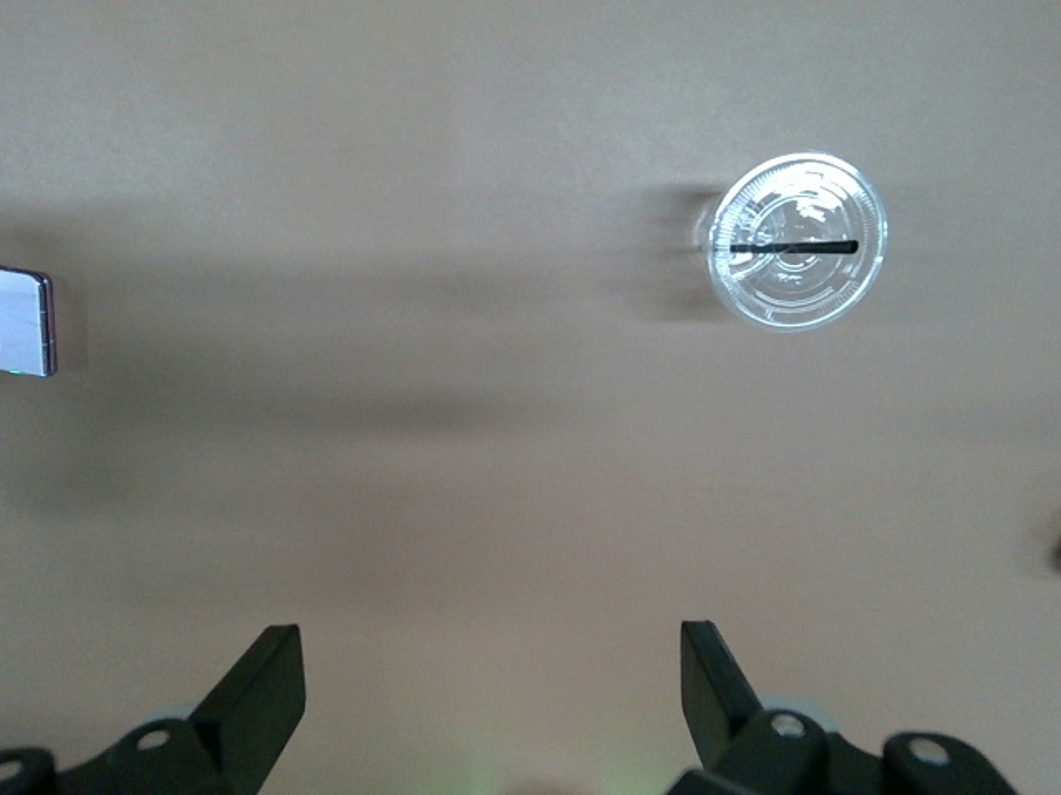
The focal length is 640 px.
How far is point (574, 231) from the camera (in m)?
0.490
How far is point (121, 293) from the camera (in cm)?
52.3
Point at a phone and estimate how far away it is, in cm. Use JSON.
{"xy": [25, 325], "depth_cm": 52.0}
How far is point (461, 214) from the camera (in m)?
0.491
